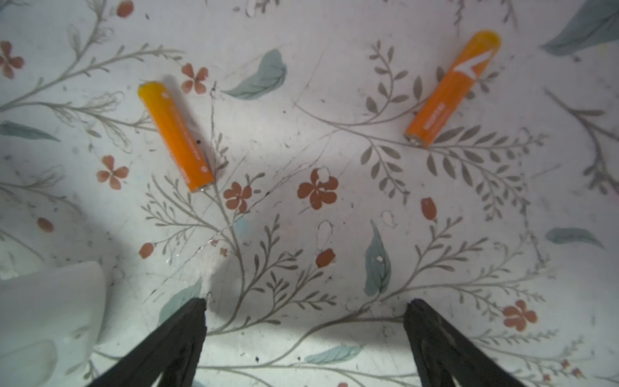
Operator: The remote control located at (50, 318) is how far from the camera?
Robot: 79 mm
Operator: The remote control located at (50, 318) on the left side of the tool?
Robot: yes
